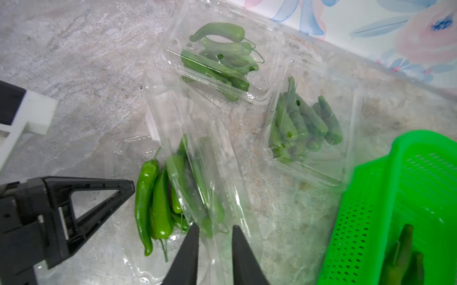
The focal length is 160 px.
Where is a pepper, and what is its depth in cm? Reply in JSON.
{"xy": [230, 31], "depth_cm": 26.5}
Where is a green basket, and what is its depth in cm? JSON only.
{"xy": [402, 189], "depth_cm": 28.8}
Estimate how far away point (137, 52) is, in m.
0.29
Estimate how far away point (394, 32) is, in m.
0.33
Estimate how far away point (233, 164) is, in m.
0.26
